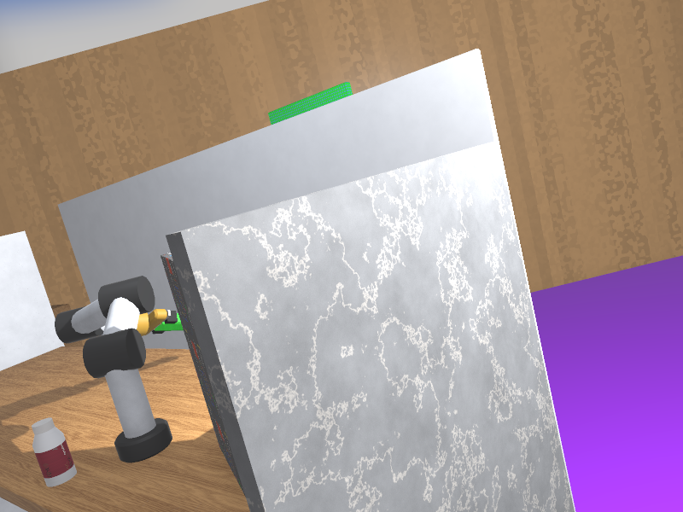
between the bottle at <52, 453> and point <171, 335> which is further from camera Point <171, 335>
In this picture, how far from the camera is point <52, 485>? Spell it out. Eighty-six centimetres
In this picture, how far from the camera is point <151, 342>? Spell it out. One hundred ninety-four centimetres
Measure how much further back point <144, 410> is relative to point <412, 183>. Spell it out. Twenty-five centimetres
